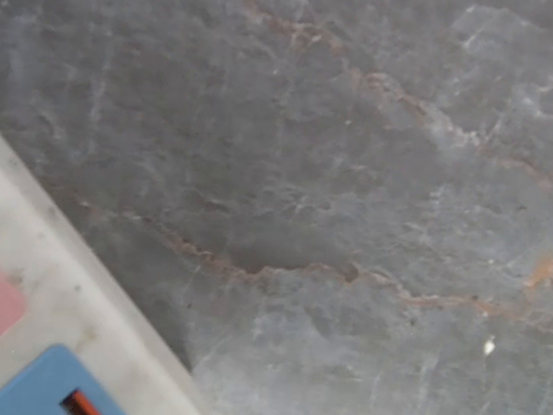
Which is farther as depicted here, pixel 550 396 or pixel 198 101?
pixel 550 396

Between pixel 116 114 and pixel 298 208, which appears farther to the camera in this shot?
pixel 298 208

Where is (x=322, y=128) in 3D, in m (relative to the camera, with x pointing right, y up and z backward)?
(0.011, 0.020, -0.138)

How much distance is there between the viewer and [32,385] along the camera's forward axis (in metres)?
0.090

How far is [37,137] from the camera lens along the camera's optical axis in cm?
10.8

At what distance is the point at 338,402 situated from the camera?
15.2 cm

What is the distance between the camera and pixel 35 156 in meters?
0.108

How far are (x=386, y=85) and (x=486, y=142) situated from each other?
37 millimetres

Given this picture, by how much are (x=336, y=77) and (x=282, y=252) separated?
4.7cm

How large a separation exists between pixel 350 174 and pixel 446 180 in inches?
1.21

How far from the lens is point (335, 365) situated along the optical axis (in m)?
0.150

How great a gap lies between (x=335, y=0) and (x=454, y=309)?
9.5 cm

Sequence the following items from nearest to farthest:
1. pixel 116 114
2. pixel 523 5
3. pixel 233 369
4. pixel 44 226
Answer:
pixel 44 226
pixel 116 114
pixel 233 369
pixel 523 5

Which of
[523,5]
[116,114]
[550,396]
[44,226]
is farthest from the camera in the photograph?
[550,396]

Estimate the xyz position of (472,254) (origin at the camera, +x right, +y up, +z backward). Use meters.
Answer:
(0.057, -0.014, -0.163)

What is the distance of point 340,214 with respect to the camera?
5.67 inches

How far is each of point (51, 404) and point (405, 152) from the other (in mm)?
115

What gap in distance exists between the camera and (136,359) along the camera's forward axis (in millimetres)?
98

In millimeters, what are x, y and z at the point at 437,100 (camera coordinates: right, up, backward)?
(43, 28, -151)

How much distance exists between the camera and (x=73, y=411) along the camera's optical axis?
0.311 ft

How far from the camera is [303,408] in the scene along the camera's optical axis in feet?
0.485

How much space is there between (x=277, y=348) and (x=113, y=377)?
0.188 ft
